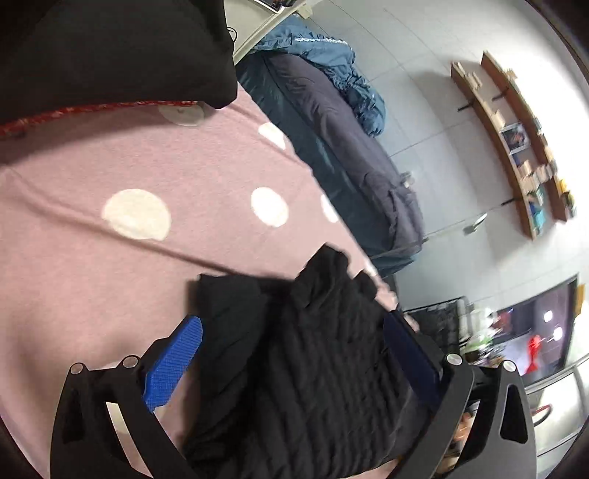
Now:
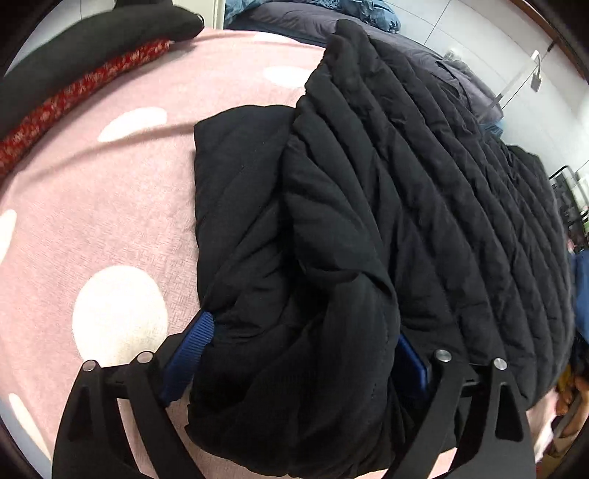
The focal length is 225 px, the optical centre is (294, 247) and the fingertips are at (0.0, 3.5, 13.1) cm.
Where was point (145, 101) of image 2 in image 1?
[154, 182]
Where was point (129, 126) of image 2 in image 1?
[137, 214]
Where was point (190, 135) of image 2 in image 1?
[187, 264]
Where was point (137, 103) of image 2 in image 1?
[146, 180]
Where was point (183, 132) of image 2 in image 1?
[182, 258]
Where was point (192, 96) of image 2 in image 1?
[194, 204]
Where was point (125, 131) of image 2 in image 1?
[132, 221]
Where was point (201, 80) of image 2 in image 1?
[205, 179]
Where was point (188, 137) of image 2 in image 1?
[185, 264]
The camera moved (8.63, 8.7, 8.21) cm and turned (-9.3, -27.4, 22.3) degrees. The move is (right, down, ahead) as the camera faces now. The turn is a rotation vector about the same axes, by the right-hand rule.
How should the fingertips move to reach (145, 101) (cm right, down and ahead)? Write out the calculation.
Same point in image 1: (154, 182)
Lens distortion: too large to triangulate
Depth by eye ≈ 15.6 cm
Right of the camera ≈ -15.2 cm
Down from the camera ≈ -15.0 cm
Offset = (right, down, depth) - fingertips = (-15.2, -15.0, 15.6) - (0.0, 3.5, 13.1) = (-15.2, -18.5, 2.5) cm
If I closed now, would that point be between the fingertips? no
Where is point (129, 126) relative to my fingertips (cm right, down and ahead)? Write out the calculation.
Same point in image 1: (137, 214)
Lens distortion: too large to triangulate
Depth by eye ≈ 14.0 cm
Right of the camera ≈ -14.8 cm
Down from the camera ≈ -10.9 cm
Offset = (right, down, depth) - fingertips = (-14.8, -10.9, 14.0) - (0.0, 3.5, 13.1) = (-14.8, -14.4, 0.9) cm
If I closed now, would that point be between the fingertips? no
